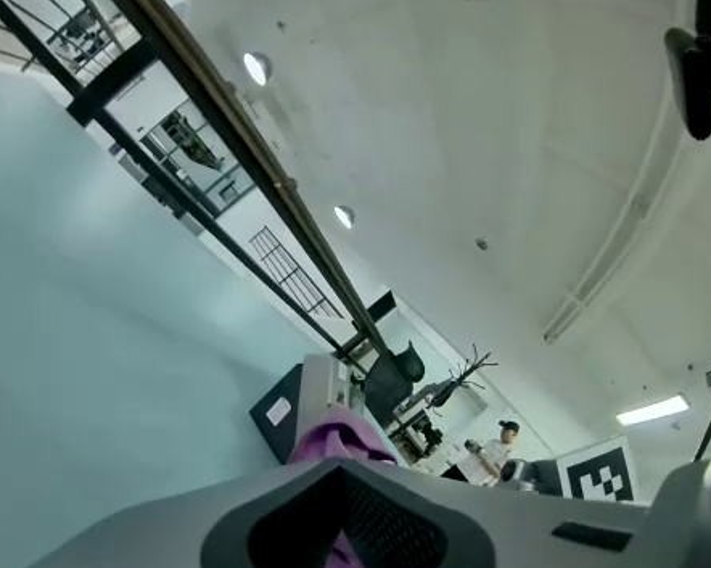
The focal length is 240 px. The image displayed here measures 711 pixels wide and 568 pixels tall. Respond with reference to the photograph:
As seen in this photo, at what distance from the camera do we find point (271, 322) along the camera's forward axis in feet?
1.835

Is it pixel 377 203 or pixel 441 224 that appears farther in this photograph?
pixel 377 203

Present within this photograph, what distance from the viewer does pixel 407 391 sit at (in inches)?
62.71

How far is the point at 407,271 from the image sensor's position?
509.9 cm

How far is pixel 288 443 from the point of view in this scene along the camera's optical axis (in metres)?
0.173

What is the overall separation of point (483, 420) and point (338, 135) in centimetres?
627.6

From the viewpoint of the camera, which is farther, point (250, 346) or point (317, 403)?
point (250, 346)

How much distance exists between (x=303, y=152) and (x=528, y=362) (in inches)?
257.42

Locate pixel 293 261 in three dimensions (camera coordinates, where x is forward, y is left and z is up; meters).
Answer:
(6.227, 1.591, 0.607)

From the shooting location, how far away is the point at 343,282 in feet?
3.214

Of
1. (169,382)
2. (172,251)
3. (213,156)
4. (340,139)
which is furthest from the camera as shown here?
(213,156)

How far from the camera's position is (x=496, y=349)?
3.775 metres

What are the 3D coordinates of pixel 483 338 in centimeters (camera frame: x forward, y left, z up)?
(392.1, -225.9, -89.6)

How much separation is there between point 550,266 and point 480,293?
60.15 inches

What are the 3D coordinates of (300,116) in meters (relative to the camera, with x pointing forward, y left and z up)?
(4.771, 1.125, 3.603)

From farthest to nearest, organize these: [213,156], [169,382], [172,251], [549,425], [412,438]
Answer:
[213,156] → [549,425] → [412,438] → [172,251] → [169,382]

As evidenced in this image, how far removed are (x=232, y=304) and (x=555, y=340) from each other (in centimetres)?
486.1

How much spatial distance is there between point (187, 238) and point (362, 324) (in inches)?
38.18

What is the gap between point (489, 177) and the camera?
2.935 metres

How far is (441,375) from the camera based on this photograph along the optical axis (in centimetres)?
472.9

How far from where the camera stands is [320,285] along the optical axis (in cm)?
571.8

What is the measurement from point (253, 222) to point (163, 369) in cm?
754.6

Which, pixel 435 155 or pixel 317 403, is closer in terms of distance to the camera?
pixel 317 403
